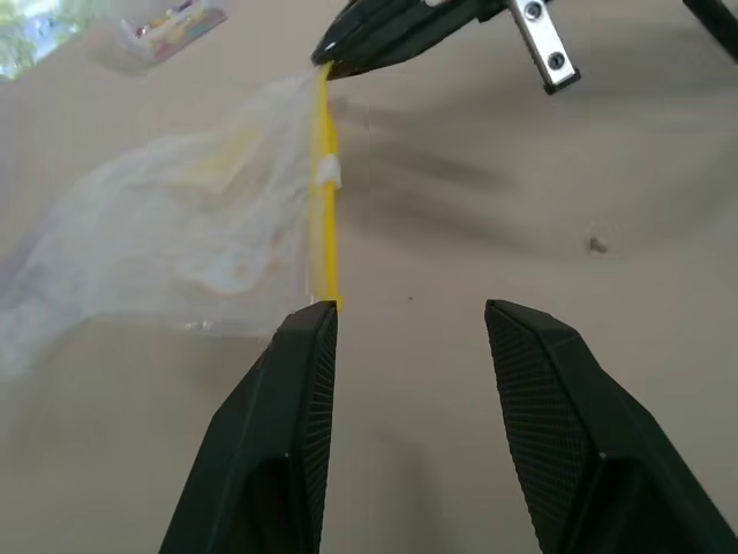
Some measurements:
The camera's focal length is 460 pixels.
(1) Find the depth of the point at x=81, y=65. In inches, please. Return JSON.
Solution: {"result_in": 16.1}
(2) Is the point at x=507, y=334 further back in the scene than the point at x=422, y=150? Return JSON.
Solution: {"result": false}
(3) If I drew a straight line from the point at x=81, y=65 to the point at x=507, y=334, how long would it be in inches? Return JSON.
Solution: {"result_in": 18.9}
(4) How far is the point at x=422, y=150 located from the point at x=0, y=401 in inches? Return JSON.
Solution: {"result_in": 9.1}
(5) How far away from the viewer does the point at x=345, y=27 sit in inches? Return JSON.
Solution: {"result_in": 7.2}
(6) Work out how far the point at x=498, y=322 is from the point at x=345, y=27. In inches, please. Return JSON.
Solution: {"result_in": 5.7}
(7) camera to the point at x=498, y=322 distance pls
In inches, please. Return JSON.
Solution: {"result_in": 3.8}
